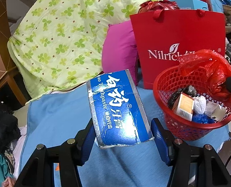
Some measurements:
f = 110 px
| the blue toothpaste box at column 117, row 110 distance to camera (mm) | 111 |
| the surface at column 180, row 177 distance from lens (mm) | 40 |
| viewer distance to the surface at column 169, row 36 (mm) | 276 |
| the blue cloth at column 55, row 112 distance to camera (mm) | 613 |
